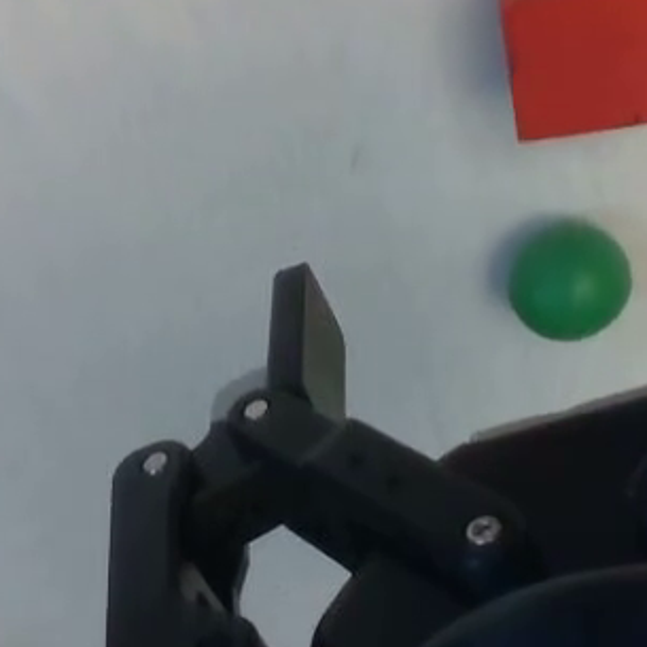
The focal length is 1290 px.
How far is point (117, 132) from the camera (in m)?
0.46
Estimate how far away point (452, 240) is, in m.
0.48
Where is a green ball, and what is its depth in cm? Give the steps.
Pixel: (569, 274)
Opposite edges: (526, 325), (612, 239)
Size in the image = √((612 - 526)² + (325 - 239)²) = 122 px
Physical size ≈ 4.2 cm
Distance from the camera = focal length · physical size / size in the image = 1290 · 4.2 / 122 = 44.4 cm
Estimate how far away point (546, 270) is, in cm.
45.1
